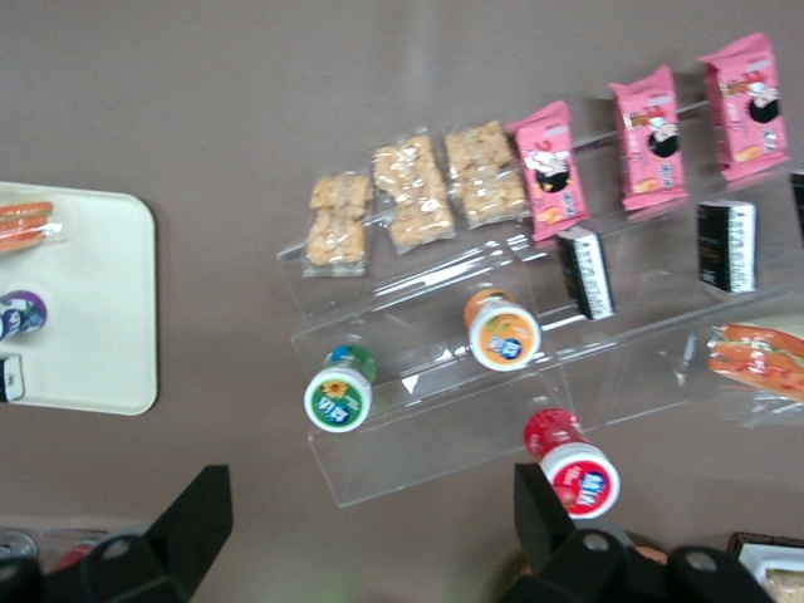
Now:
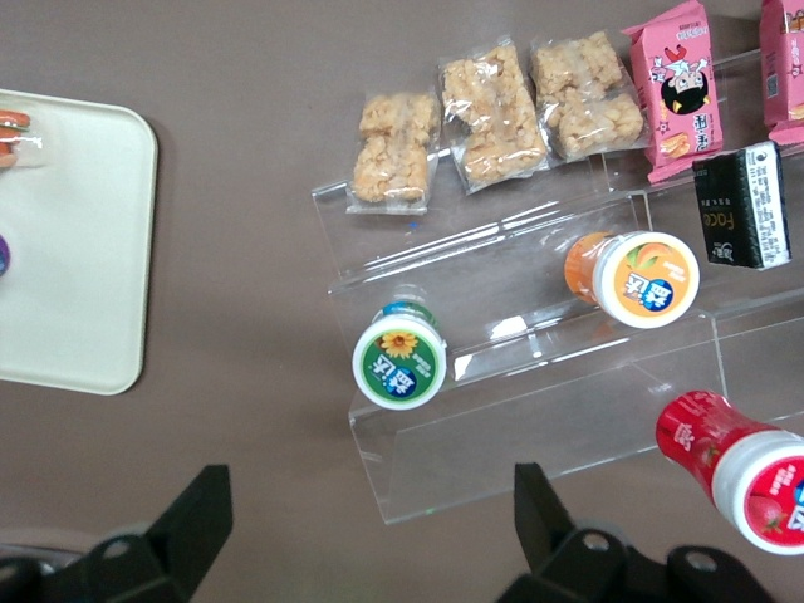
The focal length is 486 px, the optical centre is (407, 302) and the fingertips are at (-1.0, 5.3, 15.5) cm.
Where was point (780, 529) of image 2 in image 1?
[574, 505]
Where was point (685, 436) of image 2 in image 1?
[533, 443]
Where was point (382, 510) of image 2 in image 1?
[337, 498]
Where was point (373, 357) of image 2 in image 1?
[318, 398]
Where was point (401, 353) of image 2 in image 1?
[337, 395]
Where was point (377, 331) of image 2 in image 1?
[319, 380]
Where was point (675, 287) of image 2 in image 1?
[523, 342]
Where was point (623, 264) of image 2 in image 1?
[484, 329]
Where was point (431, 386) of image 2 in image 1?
[359, 415]
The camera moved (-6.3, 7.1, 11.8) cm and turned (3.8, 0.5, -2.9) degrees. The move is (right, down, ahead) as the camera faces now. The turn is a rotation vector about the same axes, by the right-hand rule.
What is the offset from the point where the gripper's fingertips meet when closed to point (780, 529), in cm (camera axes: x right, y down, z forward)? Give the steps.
Match in image 1: (574, 505)
Lens distortion: small
Corrected for the turn = (574, 505) rotated by (-3.8, -0.5, 2.9) degrees = (563, 552)
Disparity in x = 563 - 780 = -217 px
Pixels from centre = 563 - 407 = 156 px
Depth = (focal length × move right - pixels from centre × move ahead) / disparity = (486 × (-6.3) - 156 × 11.8) / (-217) = (-3061.8 - 1840.8) / (-217) = -4902.6 / (-217) = 22.6 cm
Right of the camera ≈ 17.6 cm
Down from the camera ≈ 10.7 cm
Offset = (right, down, depth) - fingertips = (17.6, 10.7, 22.6) - (-1.0, 5.3, 15.5) = (18.6, 5.4, 7.1) cm
Would closing now pinch that exact spot? no
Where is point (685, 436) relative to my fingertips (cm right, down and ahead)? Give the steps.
Match in image 1: (533, 443)
Lens distortion: small
Corrected for the turn = (533, 443) rotated by (-3.8, -0.5, 2.9) degrees = (523, 485)
Disparity in x = 523 - 685 = -162 px
Pixels from centre = 523 - 407 = 116 px
Depth = (focal length × move right - pixels from centre × move ahead) / disparity = (486 × (-6.3) - 116 × 11.8) / (-162) = (-3061.8 - 1368.8) / (-162) = -4430.6 / (-162) = 27.3 cm
Right of the camera ≈ 15.8 cm
Down from the camera ≈ 7.6 cm
Offset = (right, down, depth) - fingertips = (15.8, 7.6, 27.3) - (-1.0, 5.3, 15.5) = (16.8, 2.3, 11.8) cm
Would closing now pinch that exact spot? no
